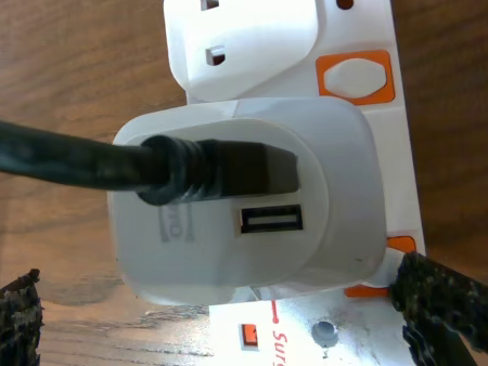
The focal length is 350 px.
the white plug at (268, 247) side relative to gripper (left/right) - right
